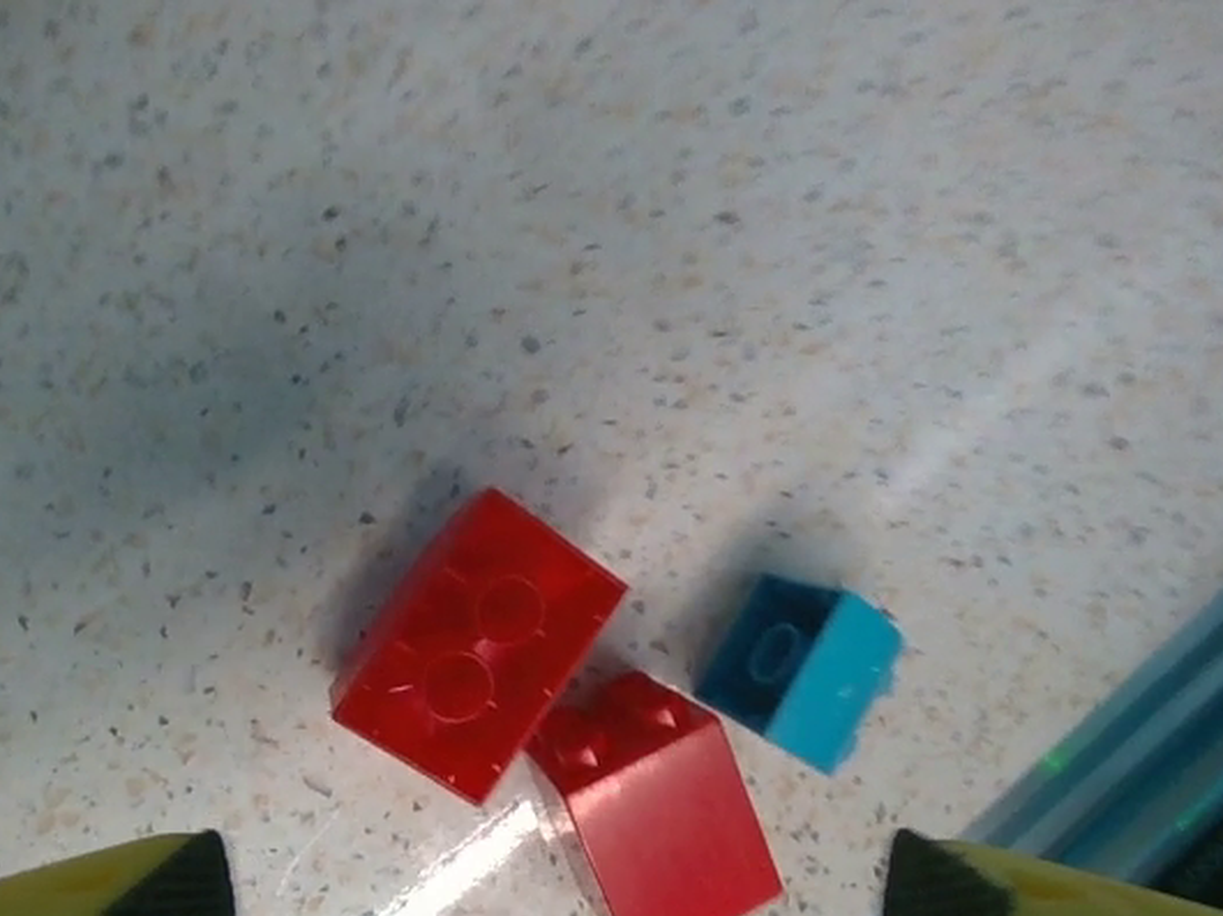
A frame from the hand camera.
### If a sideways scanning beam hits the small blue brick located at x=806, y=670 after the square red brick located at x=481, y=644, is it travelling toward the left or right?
right

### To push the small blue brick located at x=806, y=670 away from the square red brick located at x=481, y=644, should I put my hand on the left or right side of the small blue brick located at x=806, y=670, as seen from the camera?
left

